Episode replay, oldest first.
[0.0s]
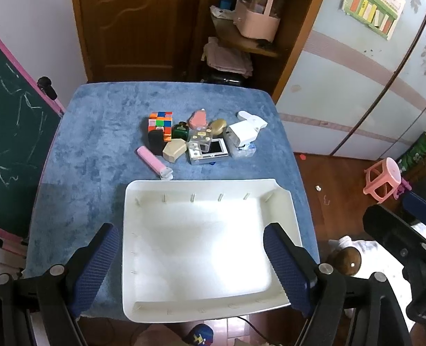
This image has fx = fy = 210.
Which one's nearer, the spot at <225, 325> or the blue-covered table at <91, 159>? blue-covered table at <91, 159>
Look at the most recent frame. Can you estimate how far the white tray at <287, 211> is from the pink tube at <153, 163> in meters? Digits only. 0.299
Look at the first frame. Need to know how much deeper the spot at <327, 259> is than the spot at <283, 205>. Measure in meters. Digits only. 0.233
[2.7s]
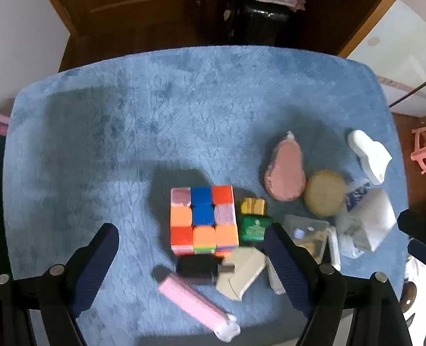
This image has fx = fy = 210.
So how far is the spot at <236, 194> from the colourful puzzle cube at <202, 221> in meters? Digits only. 0.074
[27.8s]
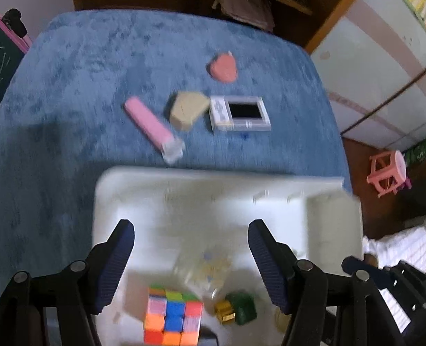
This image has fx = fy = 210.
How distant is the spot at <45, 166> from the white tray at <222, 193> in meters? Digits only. 0.233
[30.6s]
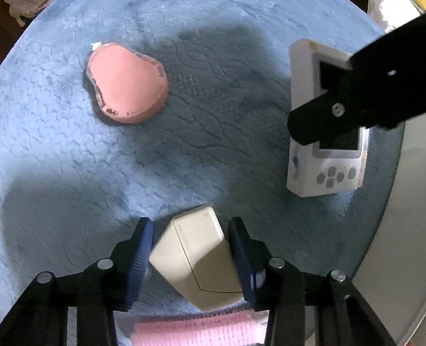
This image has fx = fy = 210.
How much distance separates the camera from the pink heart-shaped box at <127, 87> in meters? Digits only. 0.126
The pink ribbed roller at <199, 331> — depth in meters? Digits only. 0.115
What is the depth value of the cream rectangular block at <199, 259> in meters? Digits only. 0.109
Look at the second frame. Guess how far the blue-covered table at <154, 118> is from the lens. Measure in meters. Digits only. 0.235
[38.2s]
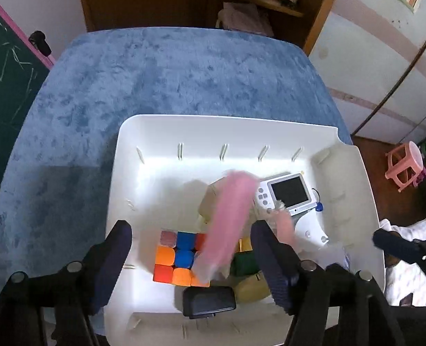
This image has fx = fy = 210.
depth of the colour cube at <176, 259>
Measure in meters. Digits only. 0.187
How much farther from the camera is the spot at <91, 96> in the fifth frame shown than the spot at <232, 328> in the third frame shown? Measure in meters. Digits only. 0.094
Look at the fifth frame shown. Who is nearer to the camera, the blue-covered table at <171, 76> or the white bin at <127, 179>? white bin
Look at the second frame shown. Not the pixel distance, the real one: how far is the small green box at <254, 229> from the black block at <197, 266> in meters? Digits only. 0.062
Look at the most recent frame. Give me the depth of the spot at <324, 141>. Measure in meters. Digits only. 0.286
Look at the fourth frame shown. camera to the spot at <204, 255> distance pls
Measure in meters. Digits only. 0.109
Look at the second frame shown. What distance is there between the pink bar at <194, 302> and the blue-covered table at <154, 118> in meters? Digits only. 0.210
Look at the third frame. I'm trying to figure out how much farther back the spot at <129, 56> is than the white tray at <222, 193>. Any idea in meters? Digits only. 0.051
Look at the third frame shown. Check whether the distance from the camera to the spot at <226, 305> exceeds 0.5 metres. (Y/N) N
